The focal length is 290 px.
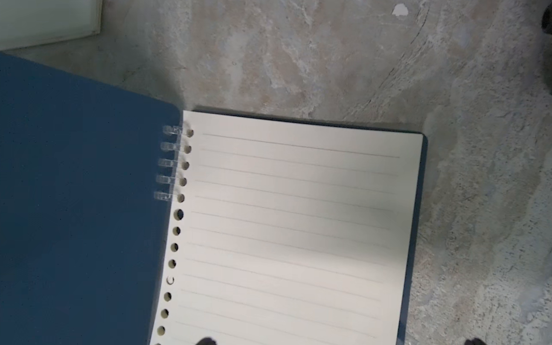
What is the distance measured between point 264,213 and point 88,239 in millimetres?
85

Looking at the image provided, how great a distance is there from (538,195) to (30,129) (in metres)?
0.232

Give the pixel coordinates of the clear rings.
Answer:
(171, 163)

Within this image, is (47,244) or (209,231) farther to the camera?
(209,231)

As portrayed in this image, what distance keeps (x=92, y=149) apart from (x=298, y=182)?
0.101 metres

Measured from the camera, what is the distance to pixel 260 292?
0.581ft

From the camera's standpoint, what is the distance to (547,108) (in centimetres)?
13.1

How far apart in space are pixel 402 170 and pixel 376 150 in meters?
0.019

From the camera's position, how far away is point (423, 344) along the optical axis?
0.463 ft

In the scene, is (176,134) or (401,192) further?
(176,134)

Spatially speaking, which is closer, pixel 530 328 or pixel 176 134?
pixel 530 328

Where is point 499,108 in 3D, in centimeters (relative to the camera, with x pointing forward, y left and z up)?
(14.0, -12.3, 3.3)

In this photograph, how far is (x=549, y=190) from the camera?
0.127m

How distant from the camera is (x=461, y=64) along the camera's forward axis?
0.493 feet

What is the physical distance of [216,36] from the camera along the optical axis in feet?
0.679

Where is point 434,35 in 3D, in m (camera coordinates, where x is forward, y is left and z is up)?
(0.157, -0.092, 0.074)

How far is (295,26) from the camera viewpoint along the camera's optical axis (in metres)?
0.188

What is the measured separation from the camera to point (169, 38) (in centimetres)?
21.9
